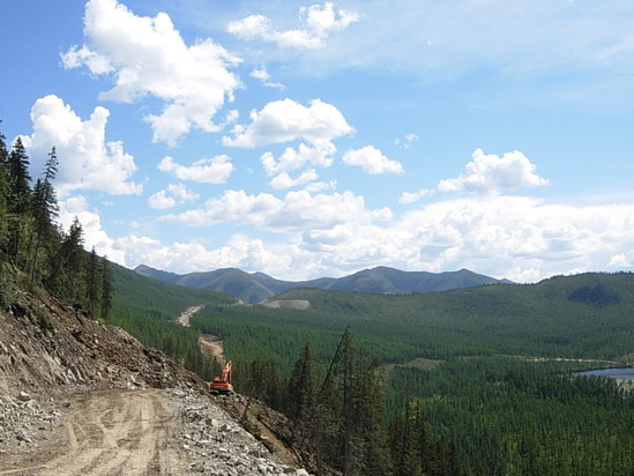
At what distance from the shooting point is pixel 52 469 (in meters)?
16.0

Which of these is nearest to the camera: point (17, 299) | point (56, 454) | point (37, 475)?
point (37, 475)

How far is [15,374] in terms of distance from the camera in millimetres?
27804

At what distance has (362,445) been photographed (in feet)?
143

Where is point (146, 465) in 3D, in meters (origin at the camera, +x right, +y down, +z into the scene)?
(-6.01, 7.98, 17.29)

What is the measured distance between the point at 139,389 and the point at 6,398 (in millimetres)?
13199

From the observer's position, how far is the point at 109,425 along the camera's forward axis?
24.0 metres

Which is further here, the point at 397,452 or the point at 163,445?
the point at 397,452

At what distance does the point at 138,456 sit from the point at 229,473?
415 centimetres

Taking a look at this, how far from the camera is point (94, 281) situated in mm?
74998

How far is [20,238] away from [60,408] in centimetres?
3534

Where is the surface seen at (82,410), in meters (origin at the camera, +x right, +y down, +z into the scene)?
(-12.95, 9.54, 27.11)

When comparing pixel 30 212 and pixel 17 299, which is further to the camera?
pixel 30 212

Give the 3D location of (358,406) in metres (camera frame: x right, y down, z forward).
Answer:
(3.66, 14.87, 43.91)

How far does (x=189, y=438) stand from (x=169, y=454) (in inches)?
117

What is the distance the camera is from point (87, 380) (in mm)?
35283

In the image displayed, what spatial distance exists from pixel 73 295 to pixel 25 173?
18.0 m

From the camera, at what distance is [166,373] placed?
45247 millimetres

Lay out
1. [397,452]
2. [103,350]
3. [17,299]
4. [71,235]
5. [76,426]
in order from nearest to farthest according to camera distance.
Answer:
1. [76,426]
2. [17,299]
3. [103,350]
4. [397,452]
5. [71,235]

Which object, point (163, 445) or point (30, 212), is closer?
point (163, 445)

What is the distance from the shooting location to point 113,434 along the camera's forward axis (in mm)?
22103

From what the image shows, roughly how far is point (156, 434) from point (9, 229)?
144 feet

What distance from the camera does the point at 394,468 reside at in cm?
5517
